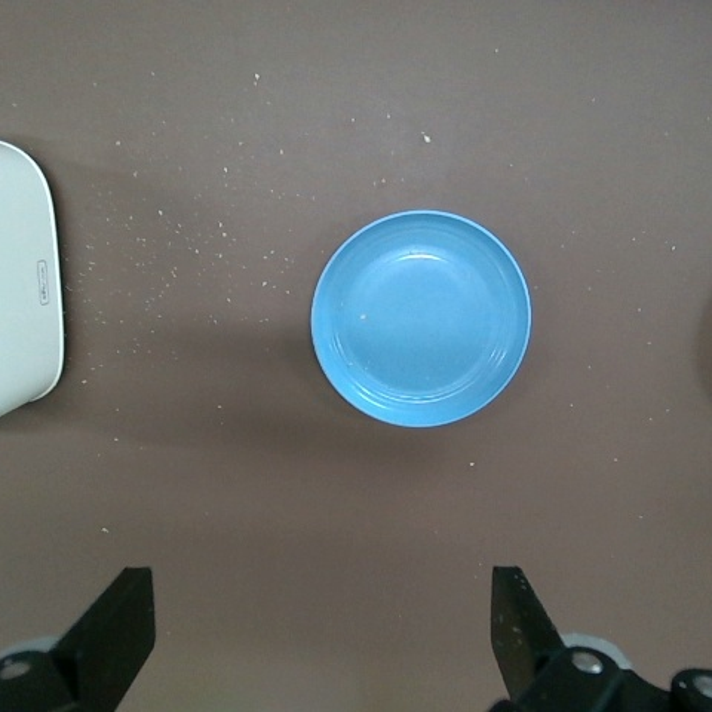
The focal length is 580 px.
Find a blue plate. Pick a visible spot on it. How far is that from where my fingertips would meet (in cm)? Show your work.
Where the fingertips would meet: pixel (325, 579), depth ≈ 16.4 cm
Blue plate: pixel (420, 319), depth ≈ 53.5 cm
Ahead = object depth - fingertip depth = 53.5 - 16.4 = 37.1 cm
Right of the fingertips ≈ 6.6 cm
Down from the fingertips ≈ -10.2 cm
Straight-line distance = √(ahead² + right² + down²) = √(37.1² + 6.6² + (-10.2)²) = 39.0 cm
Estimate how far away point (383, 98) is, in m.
0.496
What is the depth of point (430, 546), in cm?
60.2
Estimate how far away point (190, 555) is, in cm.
59.7
